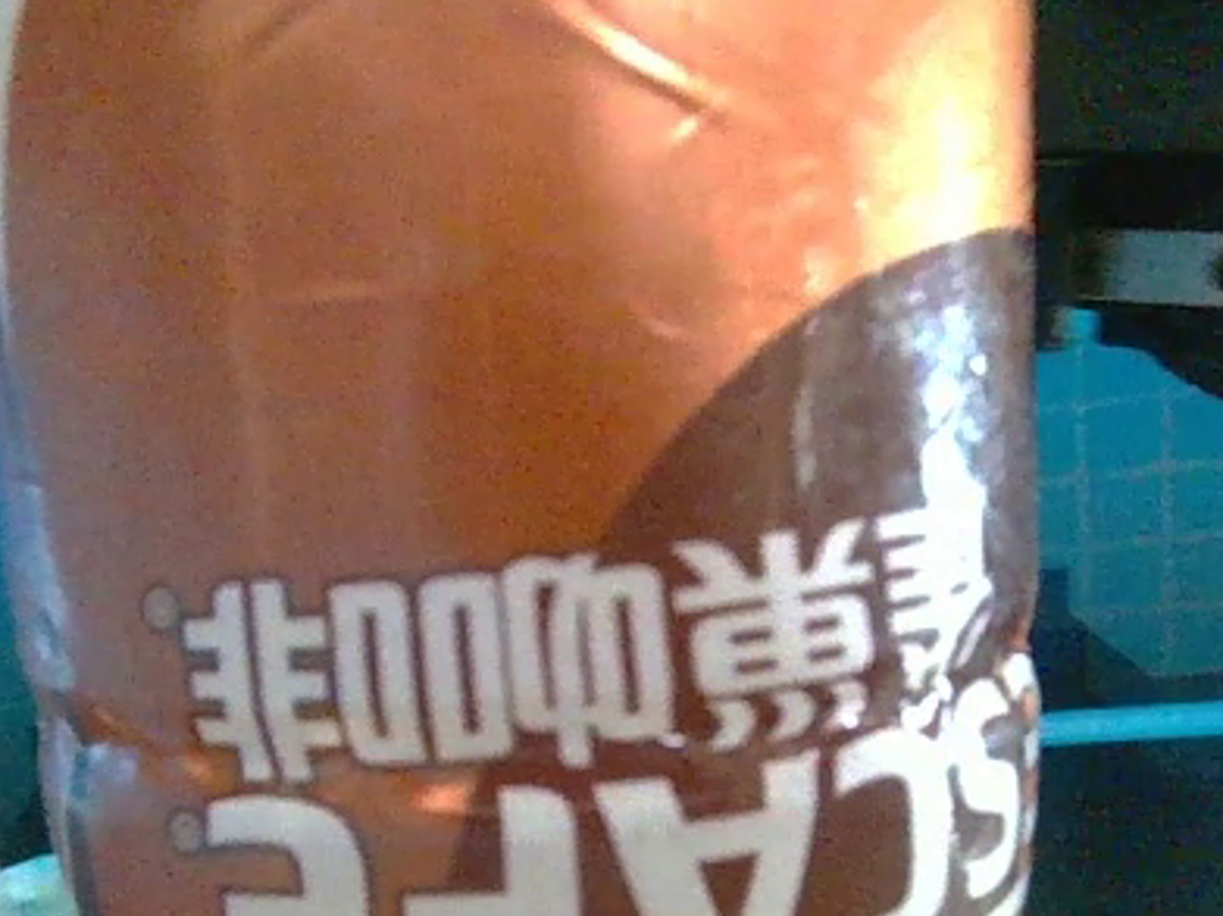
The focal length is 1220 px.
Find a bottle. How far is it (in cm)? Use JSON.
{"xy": [505, 282], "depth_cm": 4.7}
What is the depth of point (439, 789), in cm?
5.0
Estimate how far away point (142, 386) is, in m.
0.050
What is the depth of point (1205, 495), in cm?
57.1
